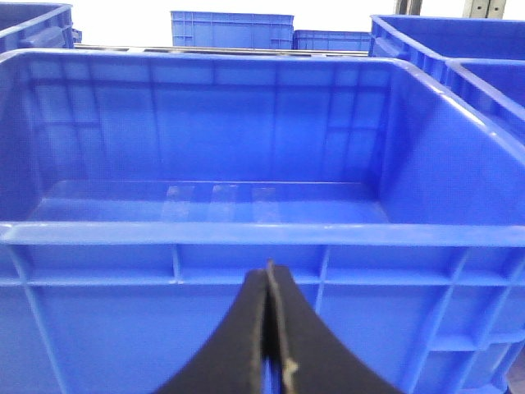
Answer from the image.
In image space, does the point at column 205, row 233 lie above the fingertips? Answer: Yes.
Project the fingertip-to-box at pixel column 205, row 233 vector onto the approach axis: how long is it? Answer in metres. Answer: 0.059 metres.
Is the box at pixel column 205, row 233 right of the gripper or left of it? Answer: Left for the box at pixel column 205, row 233.
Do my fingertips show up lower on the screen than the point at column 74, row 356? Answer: No.
